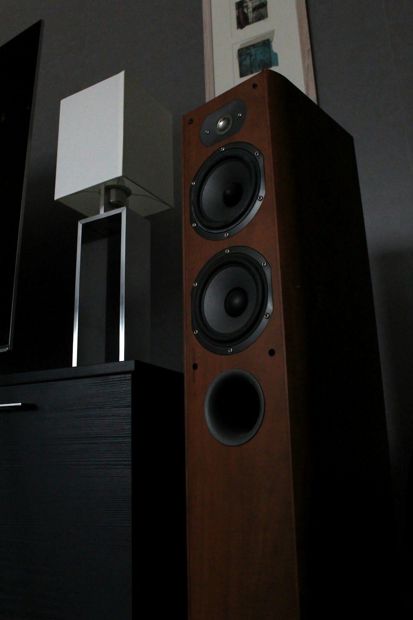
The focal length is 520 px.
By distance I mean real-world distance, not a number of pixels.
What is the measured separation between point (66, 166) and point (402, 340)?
83cm

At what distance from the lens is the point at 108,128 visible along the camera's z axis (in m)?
1.15

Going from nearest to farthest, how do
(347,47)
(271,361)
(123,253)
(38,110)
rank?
(271,361), (123,253), (347,47), (38,110)

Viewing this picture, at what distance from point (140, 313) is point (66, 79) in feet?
3.67

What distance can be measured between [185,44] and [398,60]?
0.64 metres

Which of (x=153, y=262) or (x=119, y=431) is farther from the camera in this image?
(x=153, y=262)

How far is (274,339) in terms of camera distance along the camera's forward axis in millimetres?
666

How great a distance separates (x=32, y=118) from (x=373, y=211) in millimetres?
809

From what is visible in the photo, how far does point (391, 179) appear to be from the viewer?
1.15m

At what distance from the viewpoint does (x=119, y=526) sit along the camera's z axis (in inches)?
30.0

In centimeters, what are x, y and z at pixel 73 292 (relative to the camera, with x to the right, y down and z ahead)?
(-39, -5, 155)

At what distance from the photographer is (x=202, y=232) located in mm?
792

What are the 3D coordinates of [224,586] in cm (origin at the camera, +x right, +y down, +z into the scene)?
(2, 34, 65)

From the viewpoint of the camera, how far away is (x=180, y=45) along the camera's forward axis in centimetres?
154

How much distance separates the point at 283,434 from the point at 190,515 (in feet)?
0.60

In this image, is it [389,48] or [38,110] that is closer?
[389,48]

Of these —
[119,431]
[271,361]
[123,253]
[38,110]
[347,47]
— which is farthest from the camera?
[38,110]

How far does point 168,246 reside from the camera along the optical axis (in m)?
1.44

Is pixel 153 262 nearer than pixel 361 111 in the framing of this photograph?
No

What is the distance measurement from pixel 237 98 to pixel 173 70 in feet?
2.76

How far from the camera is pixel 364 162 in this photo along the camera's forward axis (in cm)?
119

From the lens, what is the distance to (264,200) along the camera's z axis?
73 centimetres

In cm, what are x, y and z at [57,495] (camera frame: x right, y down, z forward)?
(-23, 29, 82)
